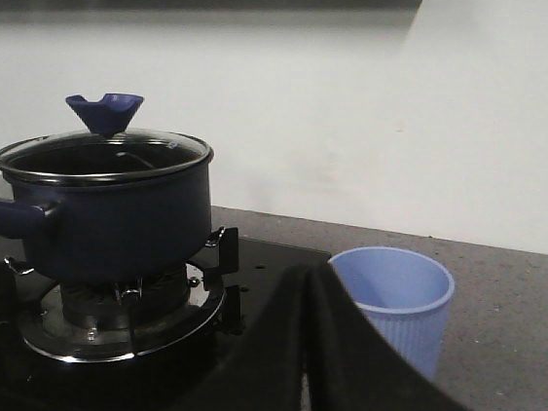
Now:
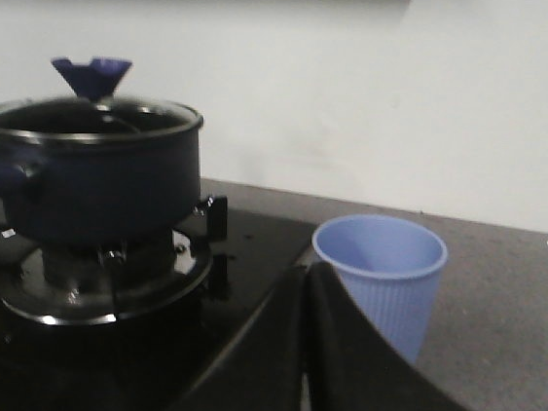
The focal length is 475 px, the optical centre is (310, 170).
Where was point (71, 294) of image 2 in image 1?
[90, 332]
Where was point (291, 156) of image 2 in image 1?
[300, 183]
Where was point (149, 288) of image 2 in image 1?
[164, 323]
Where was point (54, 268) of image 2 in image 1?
[72, 305]
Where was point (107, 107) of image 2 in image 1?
[120, 143]
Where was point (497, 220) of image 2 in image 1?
[507, 244]
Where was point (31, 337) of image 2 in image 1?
[52, 376]
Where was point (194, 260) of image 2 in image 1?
[207, 293]
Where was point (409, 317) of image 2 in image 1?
[422, 354]
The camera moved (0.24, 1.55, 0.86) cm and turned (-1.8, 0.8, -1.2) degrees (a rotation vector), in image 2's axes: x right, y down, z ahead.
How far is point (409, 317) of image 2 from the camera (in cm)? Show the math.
Same point in image 1: (422, 354)
Lens distortion: small
Corrected for the turn = (422, 354) rotated by (1.8, -0.8, 1.2) degrees = (410, 339)
Disparity in y = 339 - 317 = 22 px
Pixels from centre = 339 - 170 = 169 px
Depth = (focal length · move down - pixels from centre · move ahead) / disparity = (475 · 1.55 - 169 · 0.86) / 22 = (736.25 - 145.34) / 22 = 590.91 / 22 = 26.9 cm
